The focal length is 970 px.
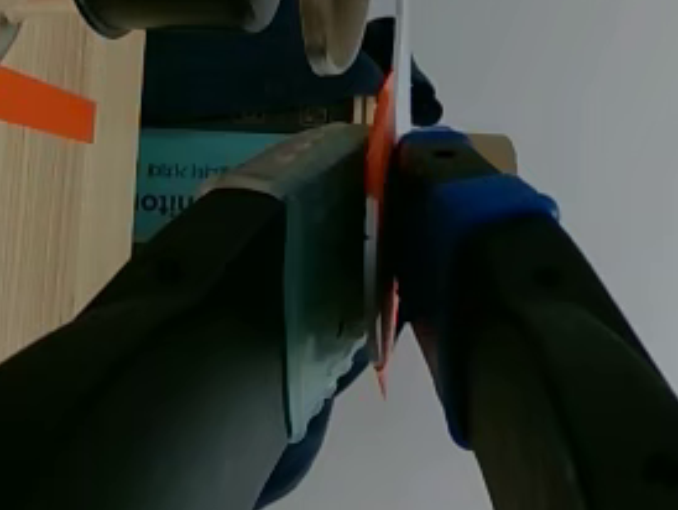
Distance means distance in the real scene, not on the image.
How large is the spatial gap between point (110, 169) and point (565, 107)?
0.711m

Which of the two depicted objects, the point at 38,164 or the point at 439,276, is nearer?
the point at 439,276

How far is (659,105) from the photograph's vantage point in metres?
1.054

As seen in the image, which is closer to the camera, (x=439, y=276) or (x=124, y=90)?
(x=439, y=276)

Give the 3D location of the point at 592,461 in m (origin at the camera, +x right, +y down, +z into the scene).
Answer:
(0.018, 0.014, 0.068)

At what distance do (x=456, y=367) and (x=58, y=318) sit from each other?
35.2cm

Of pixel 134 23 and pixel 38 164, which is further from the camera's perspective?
pixel 38 164

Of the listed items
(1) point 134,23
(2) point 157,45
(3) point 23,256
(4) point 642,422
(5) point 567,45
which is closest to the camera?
(4) point 642,422

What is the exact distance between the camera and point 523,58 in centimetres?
103.6

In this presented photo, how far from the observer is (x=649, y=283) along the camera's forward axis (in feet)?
4.122

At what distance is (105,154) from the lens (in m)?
0.474

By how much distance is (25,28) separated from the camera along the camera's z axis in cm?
38.4

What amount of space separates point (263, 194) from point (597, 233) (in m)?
1.153

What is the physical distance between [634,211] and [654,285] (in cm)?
13.8

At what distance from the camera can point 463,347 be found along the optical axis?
0.104 m

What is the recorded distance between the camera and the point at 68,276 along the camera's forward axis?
44.2 centimetres

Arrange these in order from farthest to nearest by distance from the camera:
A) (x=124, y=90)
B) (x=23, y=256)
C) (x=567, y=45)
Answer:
1. (x=567, y=45)
2. (x=124, y=90)
3. (x=23, y=256)

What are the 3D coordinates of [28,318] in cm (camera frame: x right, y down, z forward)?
(-12.1, 2.3, 40.6)

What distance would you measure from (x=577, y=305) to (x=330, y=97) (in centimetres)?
50.2

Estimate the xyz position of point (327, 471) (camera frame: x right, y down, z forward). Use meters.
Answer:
(-0.012, 0.344, 1.626)

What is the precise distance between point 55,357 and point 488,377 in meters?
0.040

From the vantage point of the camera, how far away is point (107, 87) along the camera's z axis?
47.1 cm

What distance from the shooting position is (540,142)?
1.115 metres
